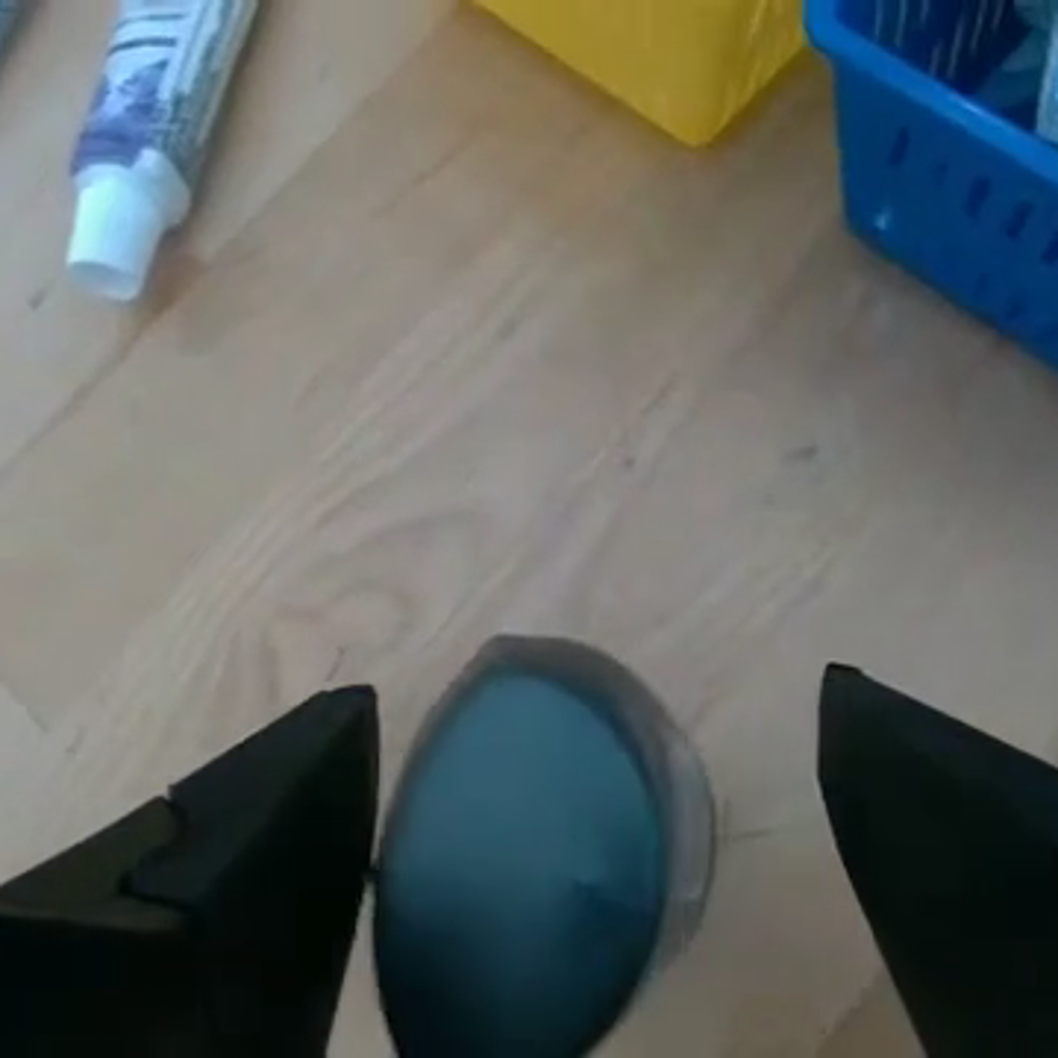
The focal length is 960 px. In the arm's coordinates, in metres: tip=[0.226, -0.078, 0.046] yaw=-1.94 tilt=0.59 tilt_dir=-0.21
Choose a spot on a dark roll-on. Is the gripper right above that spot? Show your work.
Dark roll-on: pixel (527, 853)
Going straight down, the gripper lands at: (592, 704)
Error right in the picture ~ -0.005 m
Error up in the picture ~ -0.015 m
Picture right, in the arm's axes = (cos(yaw), sin(yaw)) = (cos(-1.94), sin(-1.94)) = (-0.361, -0.933)
Picture up, in the arm's axes = (-sin(yaw), cos(yaw)) = (0.933, -0.361)
Move = error right * picture right + error up * picture up = -0.005 * (-0.361, -0.933) + (-0.015) * (0.933, -0.361) = (-0.012, 0.010) m
Target = tip + move = (0.226, -0.078) + (-0.012, 0.010) = (0.214, -0.068) m
Distance to move = sqrt((-0.012)**2 + 0.010**2) = 0.016 m
Lined up (within 0.02 m)? 0.016 < 0.02, so yes
